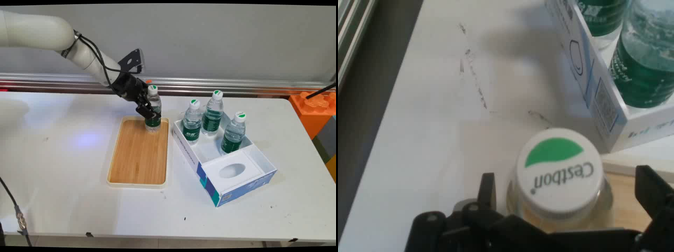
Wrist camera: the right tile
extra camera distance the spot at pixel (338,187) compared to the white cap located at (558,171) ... 25.6 centimeters.
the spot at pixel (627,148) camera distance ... 30.8 centimeters.
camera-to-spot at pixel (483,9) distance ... 39.9 centimeters.
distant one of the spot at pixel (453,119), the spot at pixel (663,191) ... The spot at pixel (453,119).
